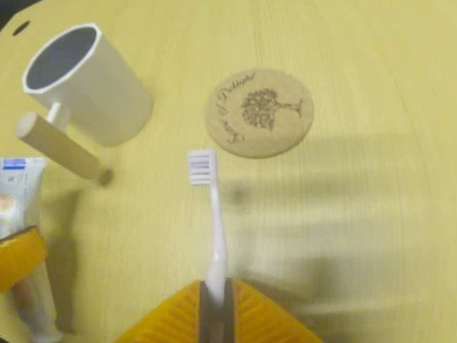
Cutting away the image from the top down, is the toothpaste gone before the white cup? no
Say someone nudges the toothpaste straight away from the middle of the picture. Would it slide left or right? left
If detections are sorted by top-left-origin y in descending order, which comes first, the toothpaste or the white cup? the toothpaste
